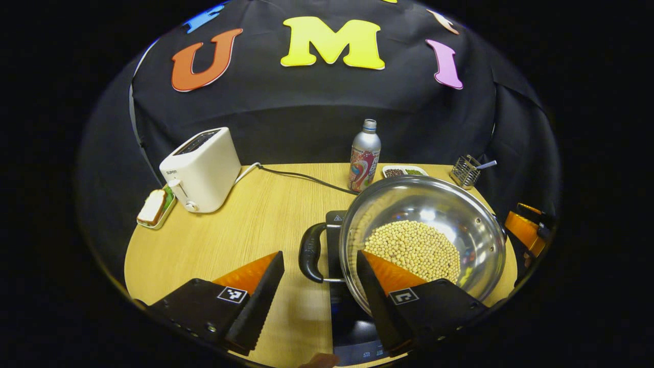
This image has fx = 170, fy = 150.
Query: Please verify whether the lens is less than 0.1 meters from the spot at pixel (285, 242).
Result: no
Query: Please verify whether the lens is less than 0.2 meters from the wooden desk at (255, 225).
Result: no
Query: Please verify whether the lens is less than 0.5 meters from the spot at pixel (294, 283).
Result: yes
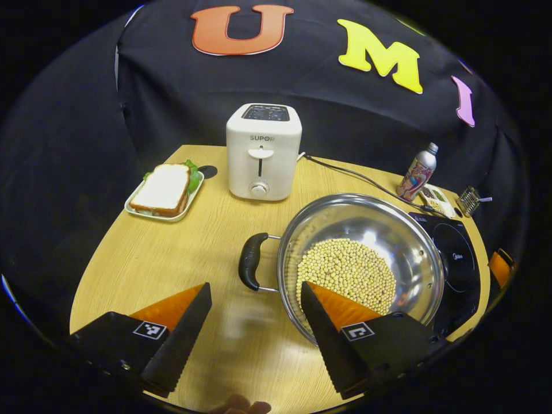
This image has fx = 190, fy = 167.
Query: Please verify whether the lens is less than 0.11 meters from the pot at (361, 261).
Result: no
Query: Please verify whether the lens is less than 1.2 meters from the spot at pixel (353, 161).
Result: yes
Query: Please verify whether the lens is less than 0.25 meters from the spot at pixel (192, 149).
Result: no
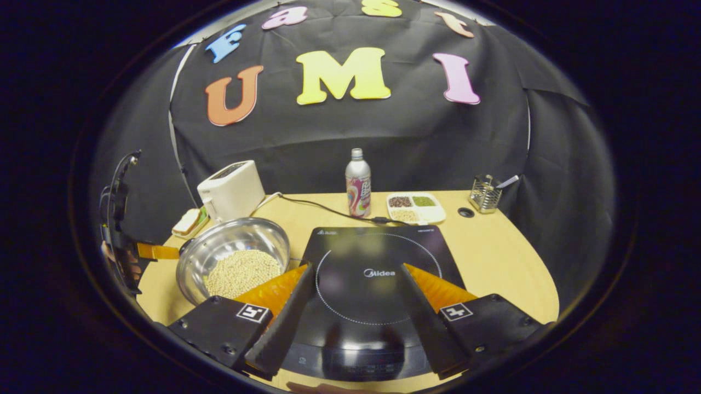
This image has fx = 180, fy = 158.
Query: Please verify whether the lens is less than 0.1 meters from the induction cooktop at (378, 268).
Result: no
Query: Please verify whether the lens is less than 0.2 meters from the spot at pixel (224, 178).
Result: no
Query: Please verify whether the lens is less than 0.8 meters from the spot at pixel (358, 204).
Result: yes
